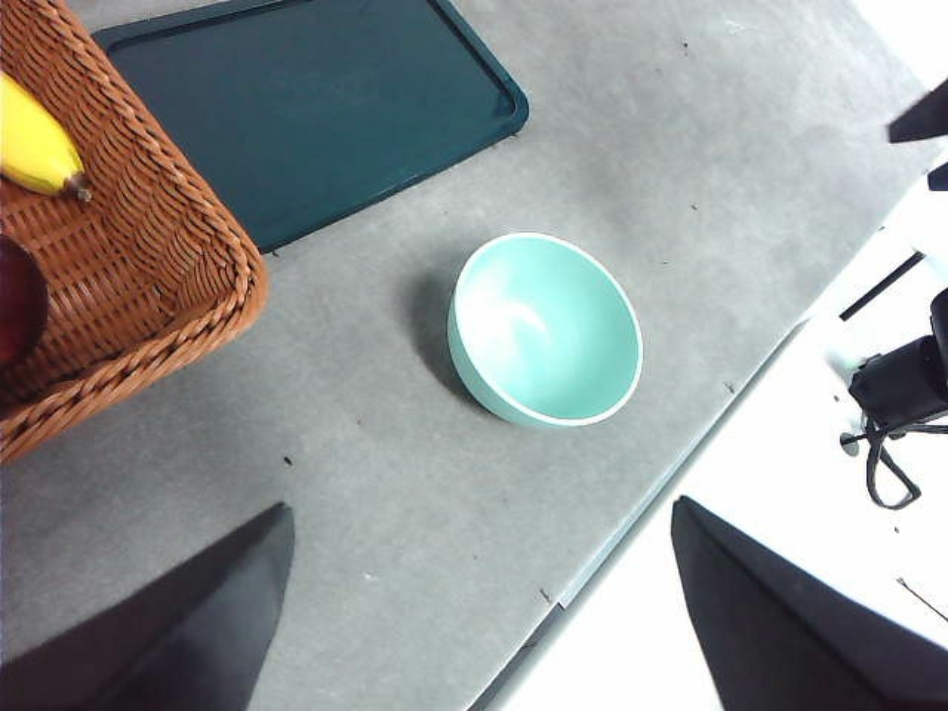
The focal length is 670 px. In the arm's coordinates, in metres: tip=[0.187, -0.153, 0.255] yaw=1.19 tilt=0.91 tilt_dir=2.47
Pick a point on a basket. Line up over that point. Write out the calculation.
Basket: at (135, 283)
Spot straight below the gripper: (315, 649)
Offset right in the image ≈ -0.113 m
Offset up in the image ≈ 0.167 m
Image right, in the arm's axes = (cos(yaw), sin(yaw)) = (cos(1.19), sin(1.19)) = (0.372, 0.928)
Image up, in the arm's axes = (-sin(yaw), cos(yaw)) = (-0.928, 0.372)
Move = offset right * image right + offset up * image up = -0.113 * (0.372, 0.928) + 0.167 * (-0.928, 0.372) = (-0.197, -0.043) m
Target = tip + move = (0.187, -0.153) + (-0.197, -0.043) = (-0.010, -0.196) m
Length of the move = sqrt((-0.197)^2 + (-0.043)^2) = 0.202 m
Already lined up (within 0.02 m)? 0.202 >= 0.02, so no
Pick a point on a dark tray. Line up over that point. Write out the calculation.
Dark tray: at (313, 104)
Spot straight below the gripper: (315, 649)
Offset right in the image ≈ -0.043 m
Offset up in the image ≈ 0.324 m
Image right, in the arm's axes = (cos(yaw), sin(yaw)) = (cos(1.19), sin(1.19)) = (0.372, 0.928)
Image up, in the arm's axes = (-sin(yaw), cos(yaw)) = (-0.928, 0.372)
Move = offset right * image right + offset up * image up = -0.043 * (0.372, 0.928) + 0.324 * (-0.928, 0.372) = (-0.317, 0.081) m
Target = tip + move = (0.187, -0.153) + (-0.317, 0.081) = (-0.130, -0.072) m
Length of the move = sqrt((-0.317)^2 + 0.081^2) = 0.327 m
Already lined up (within 0.02 m)? 0.327 >= 0.02, so no
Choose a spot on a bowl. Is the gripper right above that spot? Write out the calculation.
Bowl: at (547, 331)
Spot straight below the gripper: (315, 649)
Offset right in the image ≈ 0.129 m
Offset up in the image ≈ 0.199 m
Image right, in the arm's axes = (cos(yaw), sin(yaw)) = (cos(1.19), sin(1.19)) = (0.372, 0.928)
Image up, in the arm's axes = (-sin(yaw), cos(yaw)) = (-0.928, 0.372)
Move = offset right * image right + offset up * image up = 0.129 * (0.372, 0.928) + 0.199 * (-0.928, 0.372) = (-0.137, 0.194) m
Target = tip + move = (0.187, -0.153) + (-0.137, 0.194) = (0.050, 0.041) m
Length of the move = sqrt((-0.137)^2 + 0.194^2) = 0.237 m
Lined up (within 0.02 m)? 0.237 >= 0.02, so no
